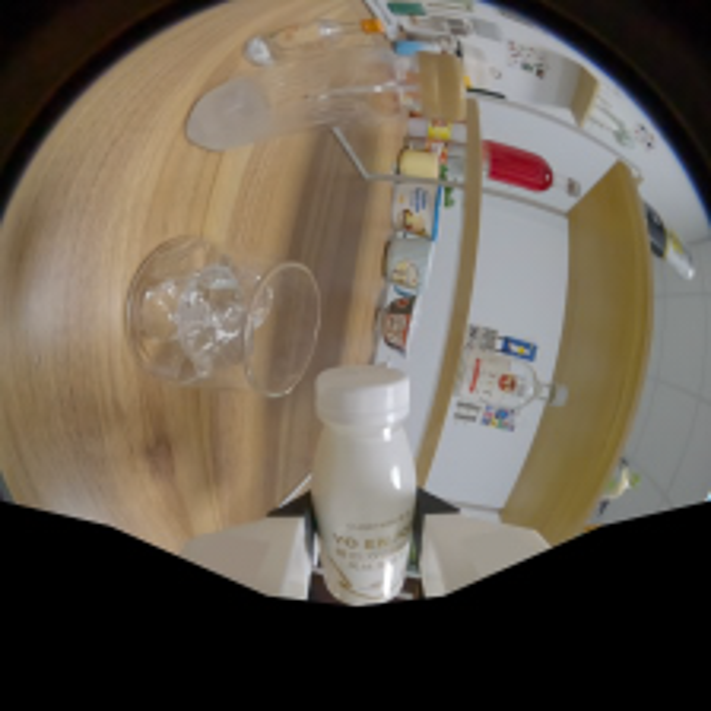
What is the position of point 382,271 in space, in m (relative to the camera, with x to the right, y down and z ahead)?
(0.058, -0.187, 0.581)

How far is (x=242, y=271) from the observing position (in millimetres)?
104

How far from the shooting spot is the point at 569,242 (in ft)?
0.911

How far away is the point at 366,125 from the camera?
31.0 cm

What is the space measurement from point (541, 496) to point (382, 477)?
28.9 centimetres

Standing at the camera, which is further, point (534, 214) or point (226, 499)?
point (534, 214)

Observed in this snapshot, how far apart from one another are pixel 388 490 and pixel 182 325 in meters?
0.107

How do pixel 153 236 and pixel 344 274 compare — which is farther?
pixel 344 274

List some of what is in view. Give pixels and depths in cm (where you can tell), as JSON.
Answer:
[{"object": "white plastic milk bottle", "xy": [366, 477], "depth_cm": 9.3}, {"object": "clear ice-filled glass", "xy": [223, 315]}]

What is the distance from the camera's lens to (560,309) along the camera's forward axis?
5.358 feet

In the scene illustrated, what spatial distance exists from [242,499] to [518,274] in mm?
2104

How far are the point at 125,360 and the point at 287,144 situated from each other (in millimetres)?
209

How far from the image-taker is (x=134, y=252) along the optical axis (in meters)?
0.098

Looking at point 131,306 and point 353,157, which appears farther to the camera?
point 353,157

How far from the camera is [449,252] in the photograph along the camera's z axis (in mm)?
1850

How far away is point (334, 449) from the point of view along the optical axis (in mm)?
96

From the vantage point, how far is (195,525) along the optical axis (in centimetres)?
17.0

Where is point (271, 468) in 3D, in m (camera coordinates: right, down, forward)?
(-0.096, 0.126, 0.288)
